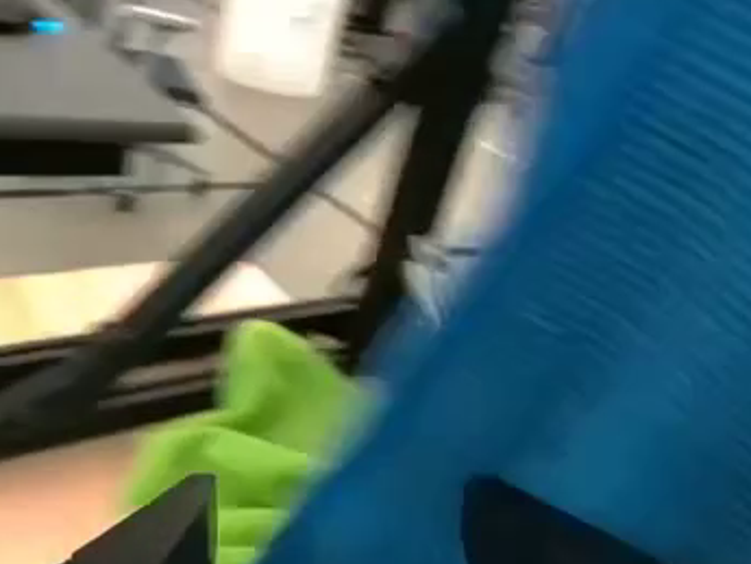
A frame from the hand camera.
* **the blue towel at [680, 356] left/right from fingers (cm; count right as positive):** 4.1
